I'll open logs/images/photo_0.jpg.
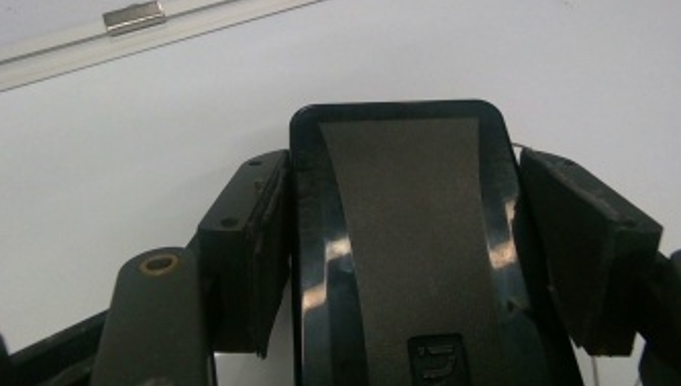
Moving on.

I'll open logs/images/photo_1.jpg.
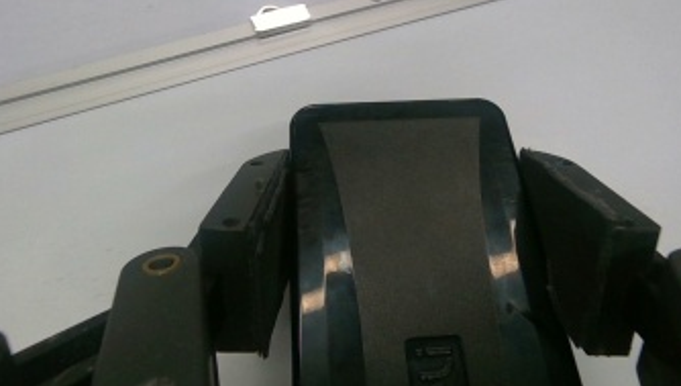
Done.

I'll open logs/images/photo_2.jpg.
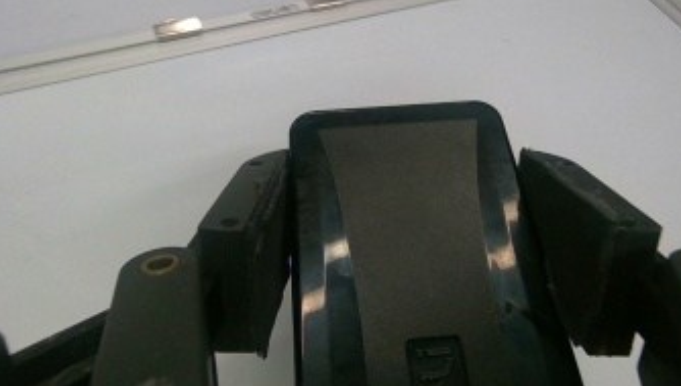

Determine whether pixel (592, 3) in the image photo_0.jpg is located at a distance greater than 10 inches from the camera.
No.
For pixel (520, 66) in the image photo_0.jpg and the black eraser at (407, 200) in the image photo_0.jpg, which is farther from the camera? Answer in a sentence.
Of pixel (520, 66) in the image photo_0.jpg and the black eraser at (407, 200) in the image photo_0.jpg, the camera is farther from pixel (520, 66) in the image photo_0.jpg.
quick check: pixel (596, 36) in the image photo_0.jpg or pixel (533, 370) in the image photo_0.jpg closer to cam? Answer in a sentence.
Between pixel (596, 36) in the image photo_0.jpg and pixel (533, 370) in the image photo_0.jpg, the lens is nearest to pixel (533, 370) in the image photo_0.jpg.
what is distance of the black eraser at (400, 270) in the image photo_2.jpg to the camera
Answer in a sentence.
The black eraser at (400, 270) in the image photo_2.jpg has a depth from the camera of 3.2 inches.
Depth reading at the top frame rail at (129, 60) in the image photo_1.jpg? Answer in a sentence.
The camera sees the top frame rail at (129, 60) in the image photo_1.jpg at a depth of 5.7 inches.
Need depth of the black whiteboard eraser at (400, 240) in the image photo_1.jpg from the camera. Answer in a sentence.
The black whiteboard eraser at (400, 240) in the image photo_1.jpg sits 3.3 inches from the camera.
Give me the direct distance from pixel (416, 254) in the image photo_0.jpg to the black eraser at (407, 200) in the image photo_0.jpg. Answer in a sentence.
The real-world distance between pixel (416, 254) in the image photo_0.jpg and the black eraser at (407, 200) in the image photo_0.jpg is approximately 0.5 inches.
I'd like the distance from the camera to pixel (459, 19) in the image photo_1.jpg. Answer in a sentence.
Measured from the camera, pixel (459, 19) in the image photo_1.jpg is 6.2 inches away.
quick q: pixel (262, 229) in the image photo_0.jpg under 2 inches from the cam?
No.
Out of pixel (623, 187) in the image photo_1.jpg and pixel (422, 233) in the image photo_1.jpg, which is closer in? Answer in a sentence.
Depth-wise, of pixel (623, 187) in the image photo_1.jpg and pixel (422, 233) in the image photo_1.jpg, the nearer is pixel (422, 233) in the image photo_1.jpg.
